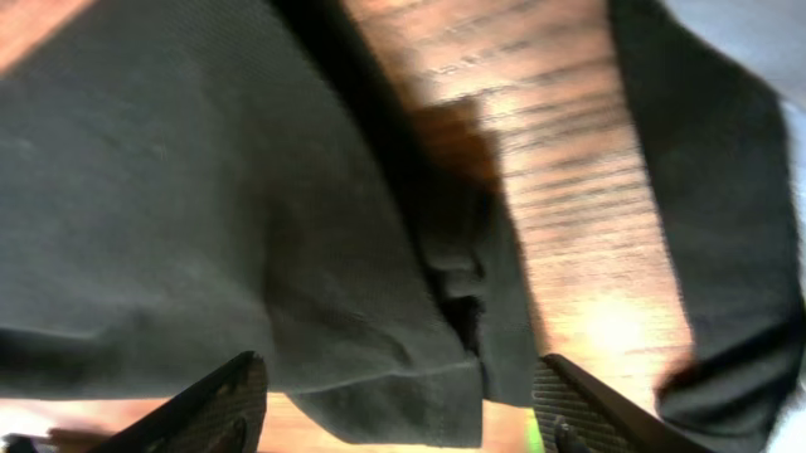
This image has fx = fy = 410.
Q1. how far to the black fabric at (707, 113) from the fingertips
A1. 7.9 cm

